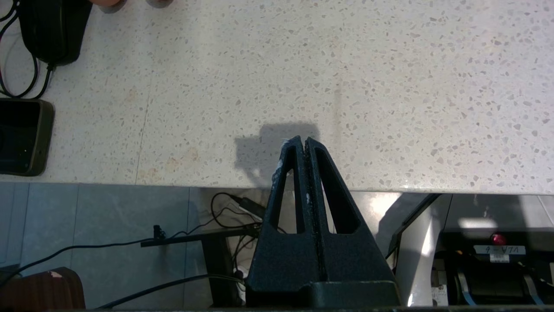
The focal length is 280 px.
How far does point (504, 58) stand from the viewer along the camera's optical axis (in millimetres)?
197

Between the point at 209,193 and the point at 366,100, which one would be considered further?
the point at 209,193

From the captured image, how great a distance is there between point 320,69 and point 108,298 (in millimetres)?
1648

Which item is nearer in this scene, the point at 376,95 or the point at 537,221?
the point at 376,95

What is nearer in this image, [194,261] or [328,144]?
[328,144]

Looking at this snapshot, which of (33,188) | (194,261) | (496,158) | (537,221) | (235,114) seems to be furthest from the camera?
(33,188)

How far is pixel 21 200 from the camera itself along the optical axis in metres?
1.623

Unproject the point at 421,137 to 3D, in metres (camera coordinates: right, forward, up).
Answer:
(0.110, 0.209, 0.016)

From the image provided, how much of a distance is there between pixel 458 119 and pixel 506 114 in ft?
0.100

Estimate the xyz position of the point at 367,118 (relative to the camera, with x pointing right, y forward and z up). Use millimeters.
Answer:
(72, 221, 32)

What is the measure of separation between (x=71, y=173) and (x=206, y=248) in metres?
0.947

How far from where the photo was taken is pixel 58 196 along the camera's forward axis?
153.8cm

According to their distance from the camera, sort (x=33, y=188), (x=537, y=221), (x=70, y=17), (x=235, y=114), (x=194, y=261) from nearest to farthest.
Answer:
(x=235, y=114) < (x=70, y=17) < (x=537, y=221) < (x=194, y=261) < (x=33, y=188)

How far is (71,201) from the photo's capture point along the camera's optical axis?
150.7 centimetres

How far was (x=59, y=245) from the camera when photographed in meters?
1.513

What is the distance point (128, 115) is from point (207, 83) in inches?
3.70

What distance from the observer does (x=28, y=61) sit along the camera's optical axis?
0.330 metres

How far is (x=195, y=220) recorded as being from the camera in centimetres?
127.5

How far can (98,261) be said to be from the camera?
1.424m

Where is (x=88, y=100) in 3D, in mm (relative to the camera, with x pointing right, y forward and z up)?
(-205, 301, 63)

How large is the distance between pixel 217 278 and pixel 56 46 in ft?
3.588

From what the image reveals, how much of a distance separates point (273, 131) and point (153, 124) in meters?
0.125

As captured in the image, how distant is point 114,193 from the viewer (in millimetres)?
1427
